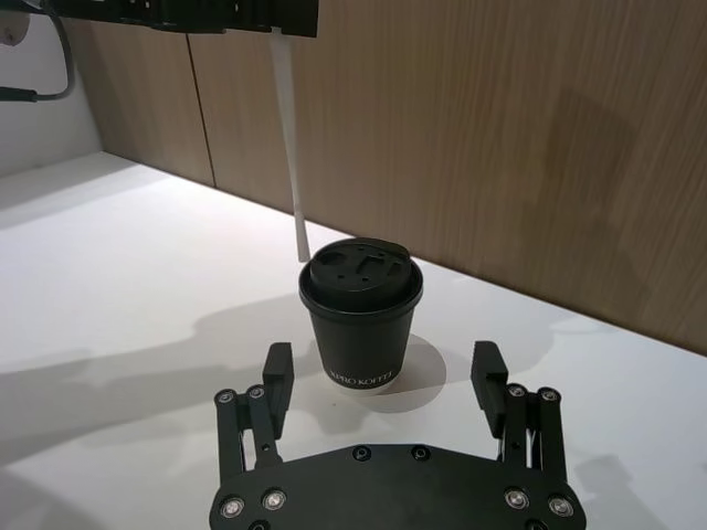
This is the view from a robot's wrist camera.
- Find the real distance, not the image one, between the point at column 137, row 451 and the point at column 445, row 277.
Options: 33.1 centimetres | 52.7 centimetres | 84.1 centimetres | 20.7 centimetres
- 33.1 centimetres
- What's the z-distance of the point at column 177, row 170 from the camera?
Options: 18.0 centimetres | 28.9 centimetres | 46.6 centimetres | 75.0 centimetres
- 75.0 centimetres
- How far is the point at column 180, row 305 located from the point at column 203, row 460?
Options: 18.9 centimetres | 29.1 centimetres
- 18.9 centimetres
